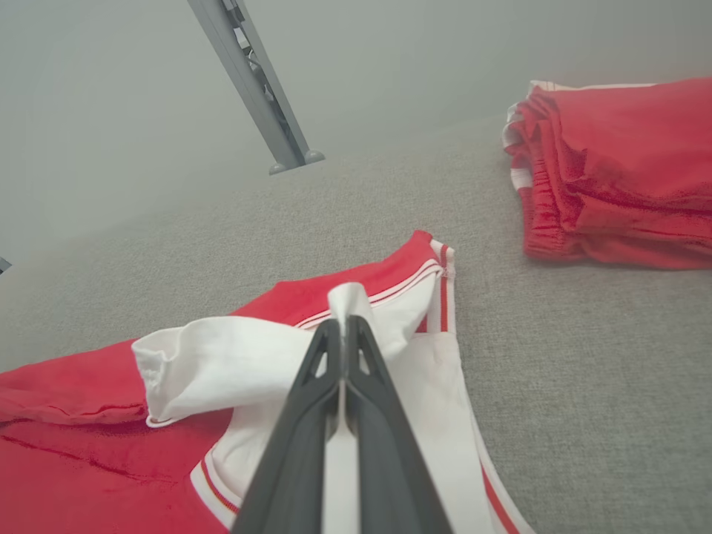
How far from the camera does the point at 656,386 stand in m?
0.151

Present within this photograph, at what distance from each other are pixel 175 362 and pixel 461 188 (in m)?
0.223

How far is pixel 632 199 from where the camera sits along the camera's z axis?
170 millimetres

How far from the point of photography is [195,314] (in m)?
0.274

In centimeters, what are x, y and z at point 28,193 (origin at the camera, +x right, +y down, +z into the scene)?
(-75.9, -17.0, 78.7)

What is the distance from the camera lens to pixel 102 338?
298 millimetres

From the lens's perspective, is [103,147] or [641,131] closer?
[641,131]

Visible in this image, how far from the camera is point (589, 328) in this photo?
174 millimetres

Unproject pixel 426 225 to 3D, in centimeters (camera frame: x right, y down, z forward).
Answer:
(4.8, -2.9, 25.5)

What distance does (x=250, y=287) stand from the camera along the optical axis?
0.895 ft

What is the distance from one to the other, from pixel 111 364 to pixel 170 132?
0.551 m

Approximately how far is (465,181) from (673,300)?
0.148 meters

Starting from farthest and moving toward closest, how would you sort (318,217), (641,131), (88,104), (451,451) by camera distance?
1. (88,104)
2. (318,217)
3. (641,131)
4. (451,451)

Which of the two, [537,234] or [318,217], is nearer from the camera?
[537,234]

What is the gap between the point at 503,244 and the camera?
0.733 ft

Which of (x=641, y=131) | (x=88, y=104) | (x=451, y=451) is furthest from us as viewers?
(x=88, y=104)

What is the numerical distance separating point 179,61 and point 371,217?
491 millimetres

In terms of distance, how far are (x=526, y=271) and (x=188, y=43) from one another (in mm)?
587

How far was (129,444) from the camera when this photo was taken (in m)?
0.208

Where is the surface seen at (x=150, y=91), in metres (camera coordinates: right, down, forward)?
(-0.348, -0.297, 0.592)

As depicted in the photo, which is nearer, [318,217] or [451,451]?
[451,451]

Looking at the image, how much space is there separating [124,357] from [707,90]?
0.402 metres

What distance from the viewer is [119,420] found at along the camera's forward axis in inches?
8.33
